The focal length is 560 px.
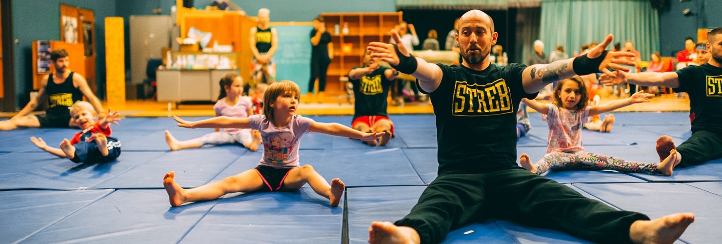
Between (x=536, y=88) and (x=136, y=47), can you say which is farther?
(x=136, y=47)

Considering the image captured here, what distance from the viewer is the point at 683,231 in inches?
87.4

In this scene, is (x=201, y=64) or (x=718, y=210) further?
(x=201, y=64)

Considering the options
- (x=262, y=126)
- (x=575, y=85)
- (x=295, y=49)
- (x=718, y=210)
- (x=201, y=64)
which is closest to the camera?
(x=718, y=210)

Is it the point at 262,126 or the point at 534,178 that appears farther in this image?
the point at 262,126

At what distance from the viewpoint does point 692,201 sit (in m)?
3.23

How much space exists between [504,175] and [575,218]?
0.45 metres

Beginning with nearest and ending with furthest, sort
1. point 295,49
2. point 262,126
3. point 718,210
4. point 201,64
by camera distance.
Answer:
point 718,210 → point 262,126 → point 201,64 → point 295,49

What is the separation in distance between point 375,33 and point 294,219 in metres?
11.9

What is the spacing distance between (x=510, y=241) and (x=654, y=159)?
114 inches

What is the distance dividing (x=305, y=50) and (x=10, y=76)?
252 inches

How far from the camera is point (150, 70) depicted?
13.7 m

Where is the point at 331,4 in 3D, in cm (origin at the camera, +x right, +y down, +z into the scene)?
(-78, -317, 1507)

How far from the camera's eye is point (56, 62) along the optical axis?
6836 millimetres

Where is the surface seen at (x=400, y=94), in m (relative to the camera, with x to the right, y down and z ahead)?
(0.94, -0.65, 13.23)

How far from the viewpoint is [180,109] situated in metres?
11.1

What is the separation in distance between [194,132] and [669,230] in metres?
5.88

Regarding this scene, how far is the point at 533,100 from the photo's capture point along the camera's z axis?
4.21 meters

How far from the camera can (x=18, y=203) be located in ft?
10.9

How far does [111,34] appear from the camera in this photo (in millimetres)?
12656

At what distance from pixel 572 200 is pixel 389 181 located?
1.53 meters

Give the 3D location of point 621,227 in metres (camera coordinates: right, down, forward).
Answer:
(1.09, 0.44, 2.34)

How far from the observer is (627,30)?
53.9ft
